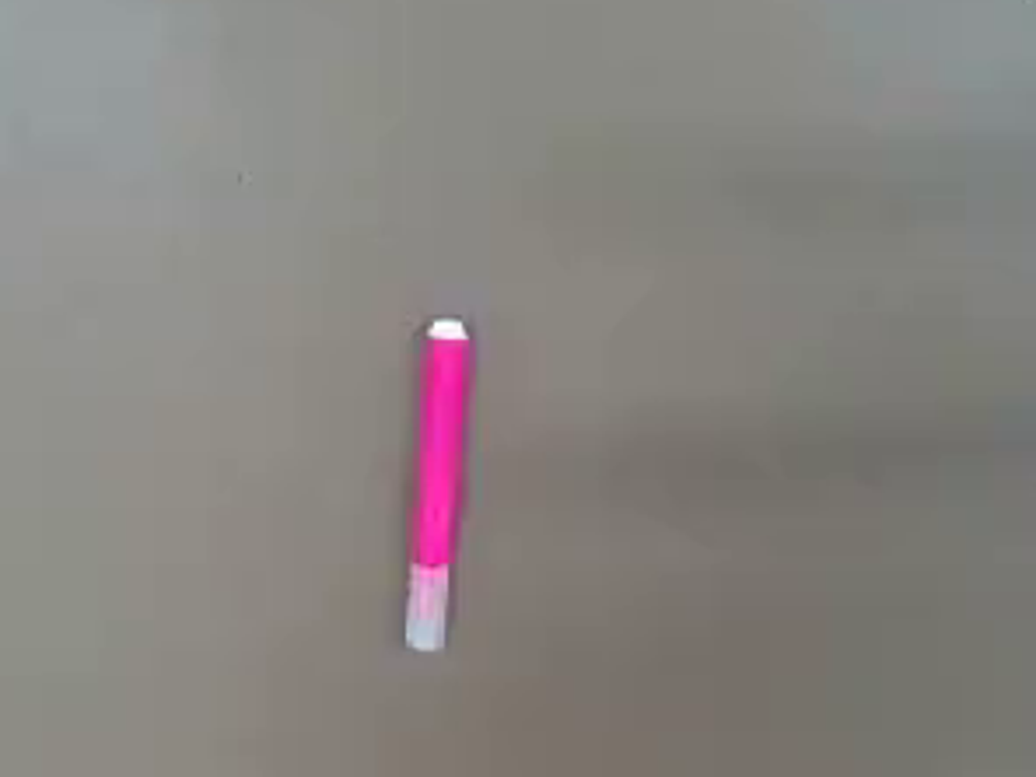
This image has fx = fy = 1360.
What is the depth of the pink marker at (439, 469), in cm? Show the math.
Physical span ≈ 13.3 cm
Endpoints: (428, 650), (449, 321)
Span in pixels = √((449 - 428)² + (650 - 321)²) = 330 px
Distance = focal length · physical span / span in pixels = 1360 · 13.3 / 330 = 54.8 cm
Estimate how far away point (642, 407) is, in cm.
53.5
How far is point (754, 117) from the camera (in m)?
0.505
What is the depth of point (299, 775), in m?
0.580
